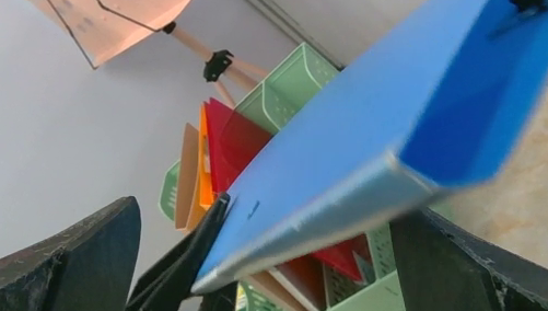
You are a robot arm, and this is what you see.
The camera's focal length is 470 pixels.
**Question:** Along the viewing direction, how far away is the spot at pixel <337, 300>? Round it. Use a full sentence.
**Answer:** The spot at pixel <337, 300> lies at roughly 25 inches from the camera.

**Question:** Measure how far the spot at pixel <281, 3> and the spot at pixel <100, 102> are from each other. Round it. Use a full sentence.
**Answer:** As the crow flies, the spot at pixel <281, 3> to the spot at pixel <100, 102> is 18 inches.

**Question:** Give an estimate of the distance between the spot at pixel <422, 231> and the spot at pixel <35, 251>. Round it. Reply in plain English.
**Answer:** Straight-line distance, the spot at pixel <422, 231> to the spot at pixel <35, 251>: 3 inches.

**Question:** how far apart the spot at pixel <471, 207> and the spot at pixel <286, 95>
Round it. Use a full sentence.
**Answer:** A string stretched from the spot at pixel <471, 207> to the spot at pixel <286, 95> would measure 12 inches.

**Question:** Identify whichever of the spot at pixel <422, 231> and the spot at pixel <281, 3> lies farther from the camera. Use a full sentence.
**Answer:** Checking the spot at pixel <422, 231> against the spot at pixel <281, 3>, the farther from the camera turns out to be the spot at pixel <281, 3>.

